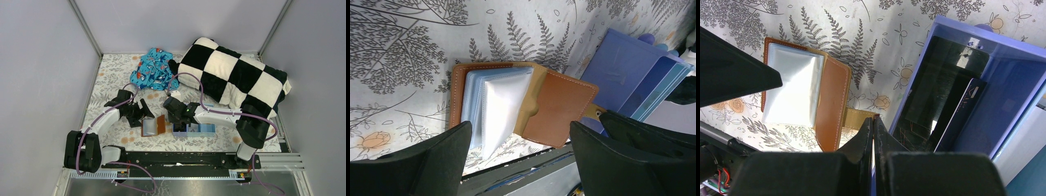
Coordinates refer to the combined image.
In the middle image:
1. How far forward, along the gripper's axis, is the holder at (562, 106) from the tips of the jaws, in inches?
1.7
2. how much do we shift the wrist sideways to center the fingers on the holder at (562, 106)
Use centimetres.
4.7 right
